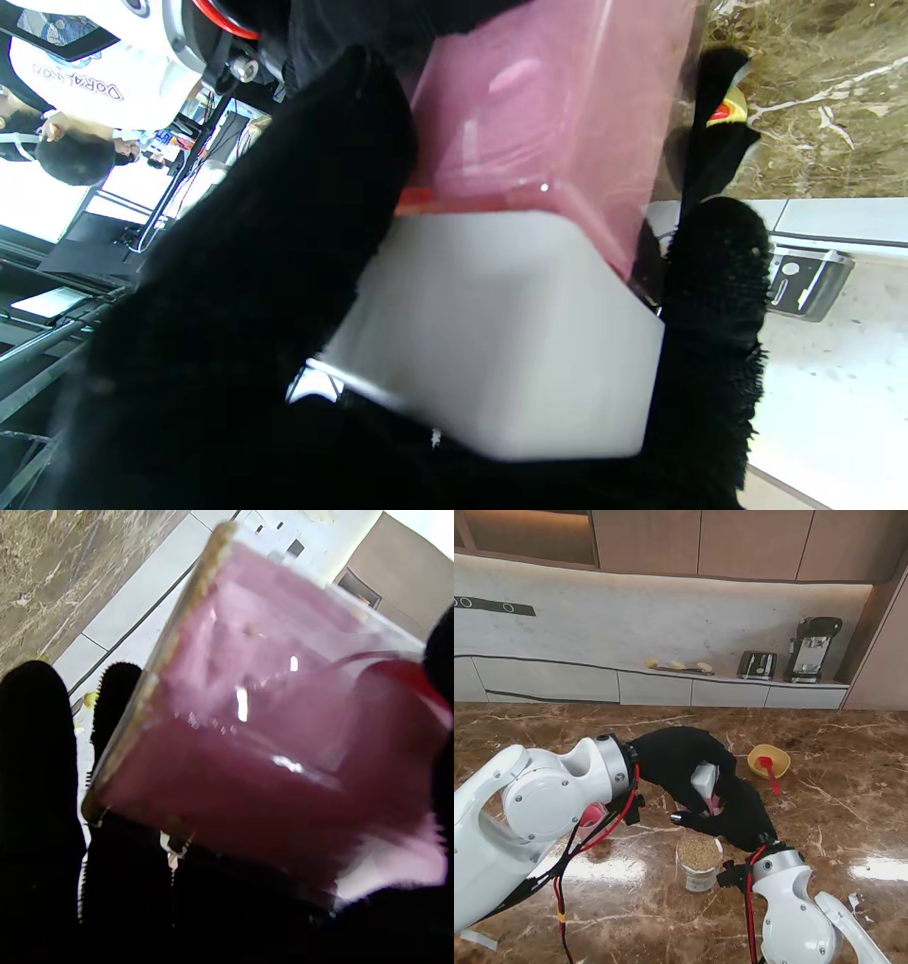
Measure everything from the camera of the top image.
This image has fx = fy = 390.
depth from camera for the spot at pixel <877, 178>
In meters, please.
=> about 0.409 m
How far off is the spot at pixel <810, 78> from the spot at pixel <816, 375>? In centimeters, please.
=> about 37.0 cm
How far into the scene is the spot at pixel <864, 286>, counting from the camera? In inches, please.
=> about 19.2 in
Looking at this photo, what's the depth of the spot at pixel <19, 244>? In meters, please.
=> about 3.128 m
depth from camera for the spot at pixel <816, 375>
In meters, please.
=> about 0.482 m
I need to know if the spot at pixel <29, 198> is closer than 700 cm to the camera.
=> yes
